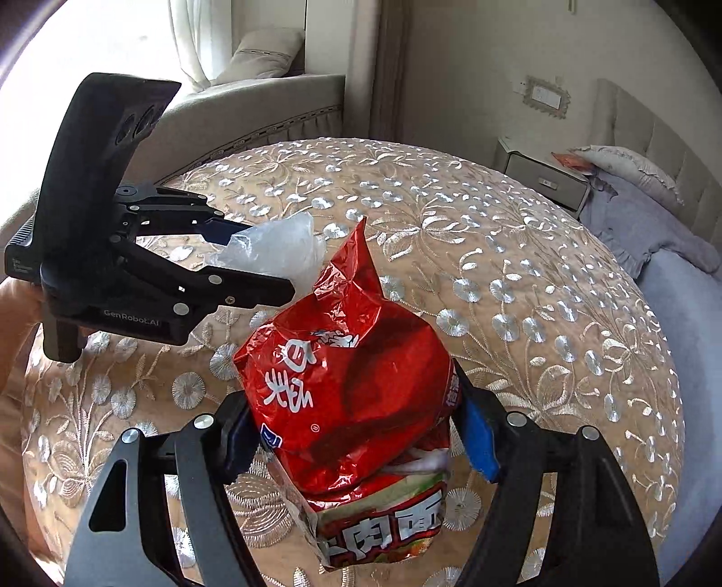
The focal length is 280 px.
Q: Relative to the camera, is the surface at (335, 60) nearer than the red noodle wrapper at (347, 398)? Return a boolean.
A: false
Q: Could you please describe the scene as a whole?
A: The scene is an indoor room with a surface covered in tan fabric decorated with shiny floral patterns, over which two black grippers hold pieces of packaging. In the background are a grey bed with a pillow, a small bedside cabinet, and a cushioned seat beside a bright, curtained window.
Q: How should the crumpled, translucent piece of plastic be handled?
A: It should be gripped gently but securely, as it appears light and easily deformed.
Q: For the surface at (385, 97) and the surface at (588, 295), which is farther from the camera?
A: the surface at (385, 97)
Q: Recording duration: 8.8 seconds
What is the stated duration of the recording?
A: The stated duration of the recording is 8.8 seconds.
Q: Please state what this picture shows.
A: The picture shows a red printed wrapper held between gripper jaws in the foreground, while a second, hand-held black gripper holds a piece of crumpled translucent plastic above a patterned surface.
